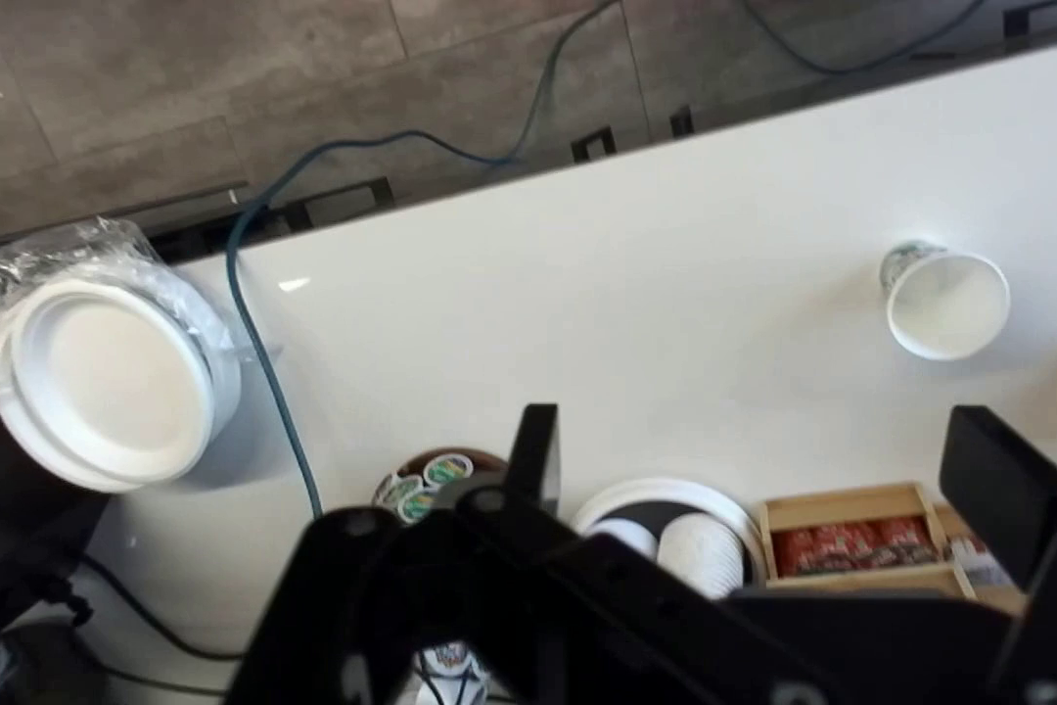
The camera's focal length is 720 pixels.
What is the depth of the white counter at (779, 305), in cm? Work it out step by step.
Actual size ≈ 37.9 cm
Endpoints: (735, 129), (825, 489)
Size in pixels = sqrt((825 - 735)^2 + (489 - 129)^2) = 371 px
Depth = focal length * actual size / size in pixels = 720 * 37.9 / 371 = 73.6 cm
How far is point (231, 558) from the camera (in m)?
0.92
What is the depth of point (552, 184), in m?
0.67
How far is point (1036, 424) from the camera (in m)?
0.69
